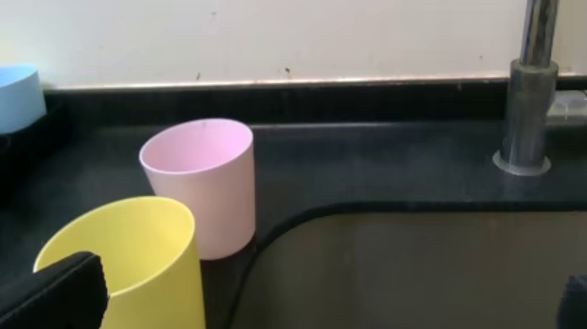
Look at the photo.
How much space is there between your fingertips and the pink cup near [198, 155]? Tell me briefly.
Distance is 10.8 in.
Sideways adjustment for the yellow cup near [135, 232]? Tell me briefly.
4.7 in to the left.
Along the approach direction, how far must the gripper still advance to reach the tap? Tell me briefly.
Something like 10.3 in.
